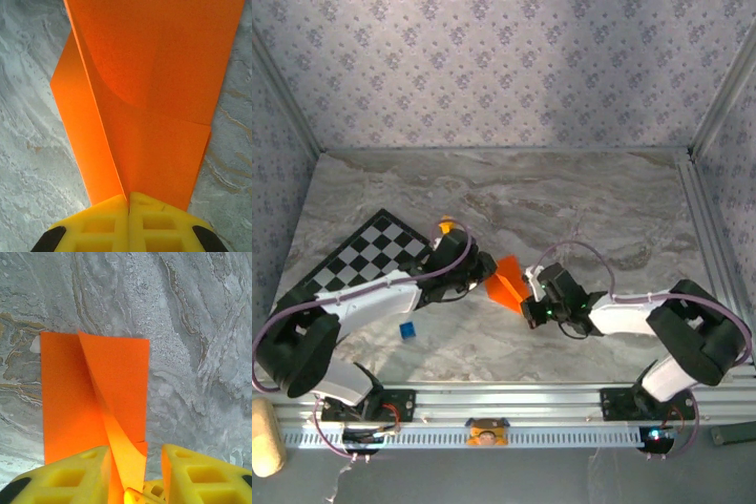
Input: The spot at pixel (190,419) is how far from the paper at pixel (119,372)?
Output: around 13.3 centimetres
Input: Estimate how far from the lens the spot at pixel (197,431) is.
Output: around 27.6 centimetres
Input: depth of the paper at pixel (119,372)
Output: around 18.4 centimetres
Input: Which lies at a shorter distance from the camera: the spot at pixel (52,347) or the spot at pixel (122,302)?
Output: the spot at pixel (52,347)
